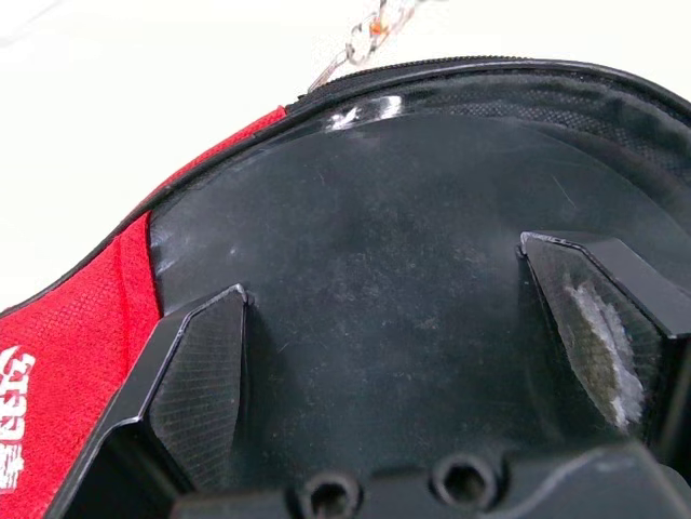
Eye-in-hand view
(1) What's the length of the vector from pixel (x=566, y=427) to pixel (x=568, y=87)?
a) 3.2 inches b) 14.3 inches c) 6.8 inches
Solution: a) 3.2 inches
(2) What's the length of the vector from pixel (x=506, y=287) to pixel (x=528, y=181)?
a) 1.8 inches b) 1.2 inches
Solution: b) 1.2 inches
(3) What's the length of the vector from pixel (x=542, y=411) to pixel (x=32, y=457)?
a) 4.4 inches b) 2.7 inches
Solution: a) 4.4 inches
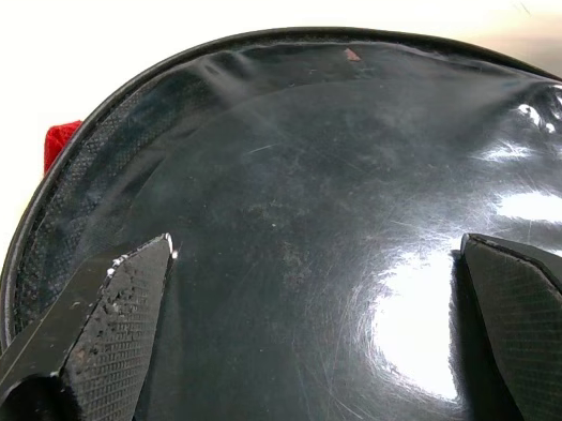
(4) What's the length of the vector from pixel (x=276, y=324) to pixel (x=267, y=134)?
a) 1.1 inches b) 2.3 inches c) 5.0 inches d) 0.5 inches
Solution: b) 2.3 inches
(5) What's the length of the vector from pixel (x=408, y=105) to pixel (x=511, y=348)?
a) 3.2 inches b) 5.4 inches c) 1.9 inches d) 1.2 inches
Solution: a) 3.2 inches
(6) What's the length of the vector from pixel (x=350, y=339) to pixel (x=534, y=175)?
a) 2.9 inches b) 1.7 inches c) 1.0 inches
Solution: a) 2.9 inches
